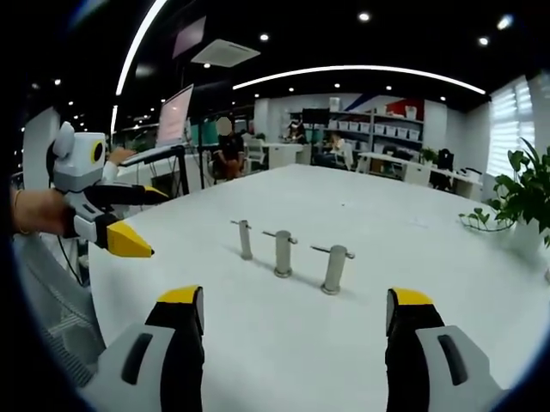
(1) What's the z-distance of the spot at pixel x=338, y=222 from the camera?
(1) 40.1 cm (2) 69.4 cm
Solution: 1
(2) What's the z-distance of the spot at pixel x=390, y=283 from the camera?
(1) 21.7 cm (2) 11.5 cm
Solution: 1
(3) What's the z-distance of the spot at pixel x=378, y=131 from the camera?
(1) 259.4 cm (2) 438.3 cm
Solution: 2
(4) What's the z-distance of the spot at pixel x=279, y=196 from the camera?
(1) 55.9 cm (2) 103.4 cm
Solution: 1
